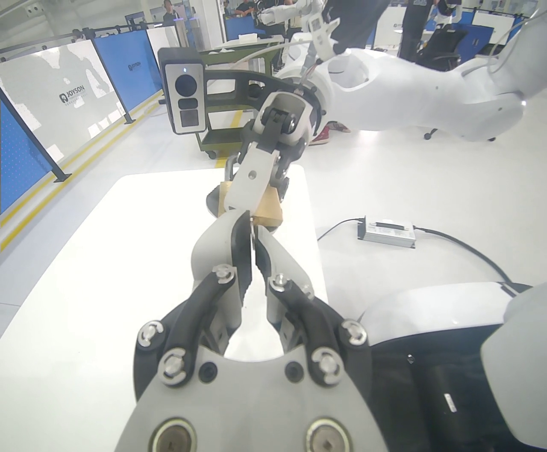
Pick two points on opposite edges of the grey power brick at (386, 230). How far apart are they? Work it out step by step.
Actual size ≈ 13.4 cm
Edge pixels: (385, 243), (388, 219)
Size in pixels = √((388 - 385)² + (243 - 219)²) = 24 px
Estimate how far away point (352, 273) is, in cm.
102.2
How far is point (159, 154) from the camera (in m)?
2.17
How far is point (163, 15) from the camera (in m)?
3.48
